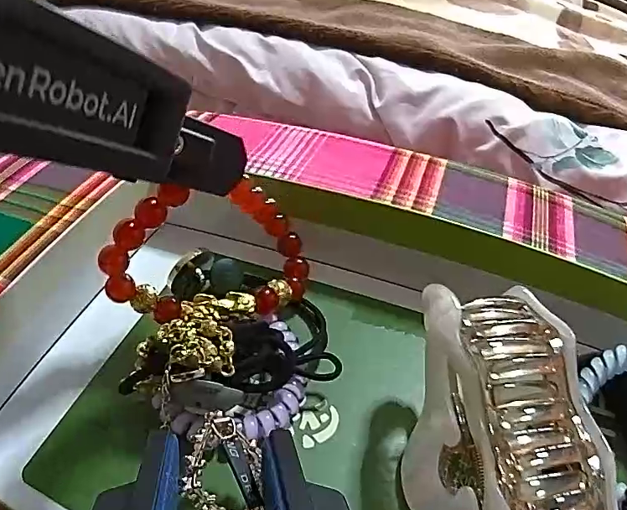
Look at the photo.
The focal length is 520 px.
Out of the surface at (551, 320) and the surface at (463, 30), the one further from the camera is the surface at (463, 30).
The camera depth at the surface at (73, 342) is 170 mm.
The actual distance between the surface at (240, 179) and the surface at (463, 30) is close to 671 mm.
Along the camera's viewing axis, the surface at (271, 151) is 282 mm out.
